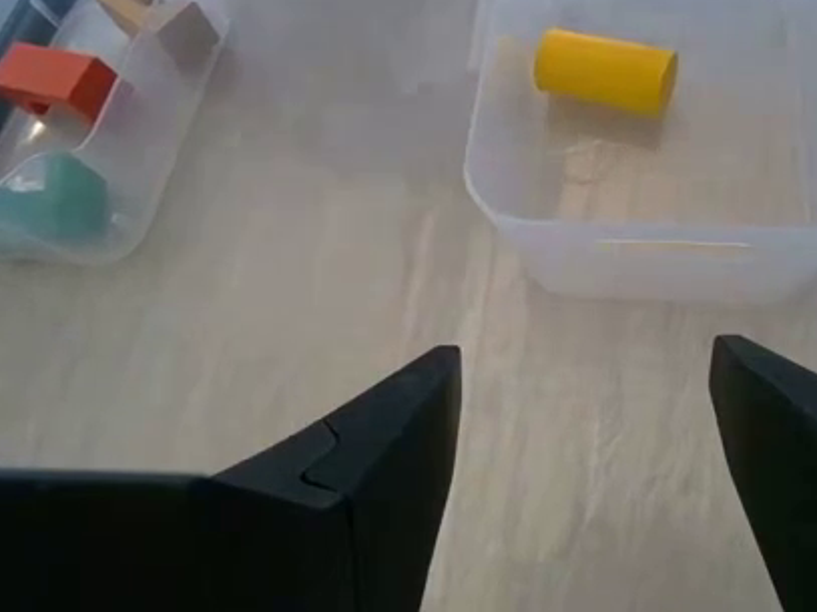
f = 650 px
Input: Determine the physical width of the yellow cylinder. No need to be exact.
Output: 0.03 metres
Input: distance from camera to the yellow cylinder? No need to be exact.
Output: 0.29 metres
Input: How long would the yellow cylinder be if I held it up to a ruler? No need to be exact.
Output: 0.06 metres
